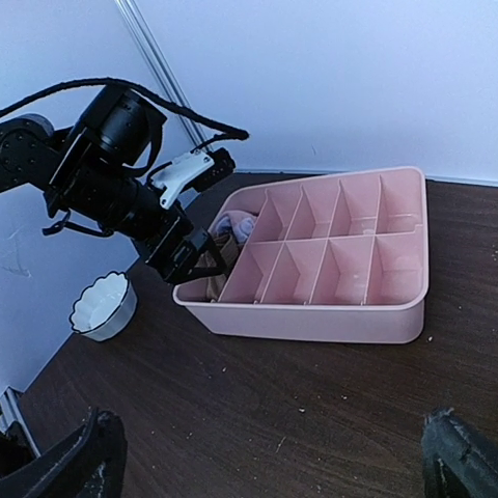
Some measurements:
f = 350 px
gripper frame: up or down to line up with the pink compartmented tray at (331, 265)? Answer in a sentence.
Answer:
It's down in the gripper's frame.
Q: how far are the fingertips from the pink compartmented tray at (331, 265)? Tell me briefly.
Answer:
34.7 centimeters away.
